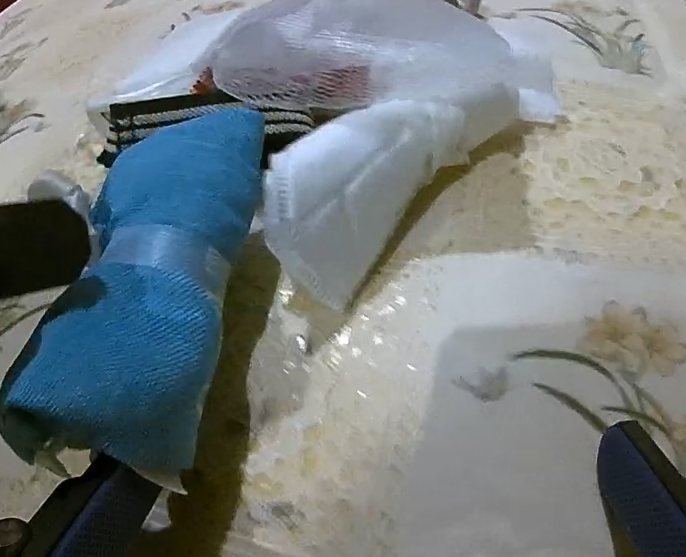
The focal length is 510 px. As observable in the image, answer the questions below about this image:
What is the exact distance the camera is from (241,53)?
0.496 feet

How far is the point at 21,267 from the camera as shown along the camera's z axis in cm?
8.6

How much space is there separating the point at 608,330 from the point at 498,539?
0.063 meters

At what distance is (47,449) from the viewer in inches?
3.43

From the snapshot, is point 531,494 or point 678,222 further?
point 678,222

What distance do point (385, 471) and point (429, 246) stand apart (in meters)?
0.068

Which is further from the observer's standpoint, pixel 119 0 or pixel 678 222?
pixel 119 0

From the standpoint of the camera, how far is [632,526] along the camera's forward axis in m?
0.083

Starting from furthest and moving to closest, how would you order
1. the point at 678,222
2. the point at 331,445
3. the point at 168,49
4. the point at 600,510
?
the point at 168,49 > the point at 678,222 > the point at 331,445 > the point at 600,510

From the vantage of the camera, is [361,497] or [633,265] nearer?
[361,497]

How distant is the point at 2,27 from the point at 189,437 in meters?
0.557

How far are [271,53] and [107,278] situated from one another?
88mm

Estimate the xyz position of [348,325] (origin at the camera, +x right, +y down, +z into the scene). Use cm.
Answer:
(0.1, 1.3, 14.1)

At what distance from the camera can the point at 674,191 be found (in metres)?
0.150

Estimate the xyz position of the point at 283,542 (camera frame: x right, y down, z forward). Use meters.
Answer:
(-0.015, 0.062, 0.109)

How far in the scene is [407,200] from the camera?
0.491ft

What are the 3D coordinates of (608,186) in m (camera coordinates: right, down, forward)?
(0.090, -0.032, 0.156)

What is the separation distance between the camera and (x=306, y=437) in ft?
0.407

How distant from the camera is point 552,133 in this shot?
0.175 meters

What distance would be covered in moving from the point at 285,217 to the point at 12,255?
0.065 metres

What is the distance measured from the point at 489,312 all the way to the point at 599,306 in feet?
0.105

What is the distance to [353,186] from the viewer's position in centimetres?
13.5

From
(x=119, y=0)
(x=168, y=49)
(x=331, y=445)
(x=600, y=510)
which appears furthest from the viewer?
(x=119, y=0)
